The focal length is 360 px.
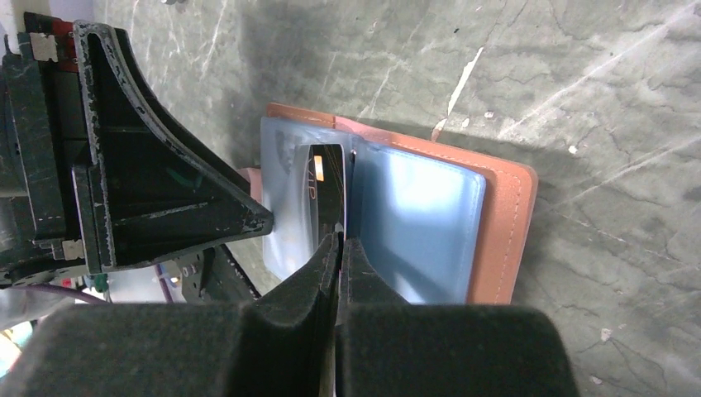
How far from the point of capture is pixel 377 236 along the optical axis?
0.500 ft

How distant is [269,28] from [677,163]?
0.629 feet

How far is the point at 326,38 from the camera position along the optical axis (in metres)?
0.17

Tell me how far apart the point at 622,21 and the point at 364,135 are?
3.82 inches

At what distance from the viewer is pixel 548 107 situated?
4.34 inches

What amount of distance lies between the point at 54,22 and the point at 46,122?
0.127ft

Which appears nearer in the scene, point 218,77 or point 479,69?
point 479,69

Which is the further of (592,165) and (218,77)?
(218,77)

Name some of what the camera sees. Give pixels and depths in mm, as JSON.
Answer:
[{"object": "black credit card", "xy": [326, 182], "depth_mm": 151}, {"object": "holder", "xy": [496, 223], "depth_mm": 116}]

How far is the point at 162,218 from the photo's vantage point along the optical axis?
17.0 centimetres

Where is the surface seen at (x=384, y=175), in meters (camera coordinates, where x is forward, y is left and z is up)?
(0.143, -0.011, 0.008)

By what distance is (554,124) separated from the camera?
110 mm

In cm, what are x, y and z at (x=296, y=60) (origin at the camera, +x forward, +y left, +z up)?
(19.0, 3.2, 7.2)

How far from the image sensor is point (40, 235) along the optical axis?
5.75 inches

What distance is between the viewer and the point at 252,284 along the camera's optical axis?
11.04 inches

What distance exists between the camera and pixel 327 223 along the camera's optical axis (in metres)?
0.16

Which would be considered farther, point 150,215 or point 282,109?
point 282,109

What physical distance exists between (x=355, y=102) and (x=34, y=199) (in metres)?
0.14
